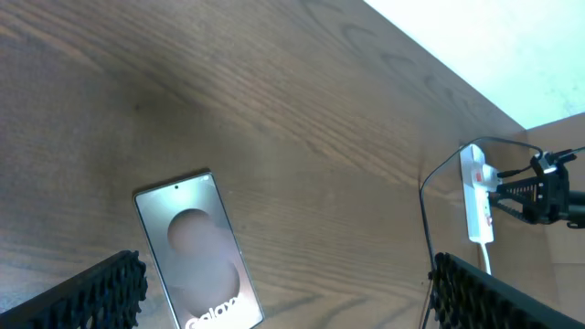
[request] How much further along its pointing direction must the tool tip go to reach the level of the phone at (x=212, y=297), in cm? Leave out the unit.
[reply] 12.6
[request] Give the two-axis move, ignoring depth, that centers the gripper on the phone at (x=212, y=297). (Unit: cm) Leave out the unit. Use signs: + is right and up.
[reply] (-7.8, -16.5)
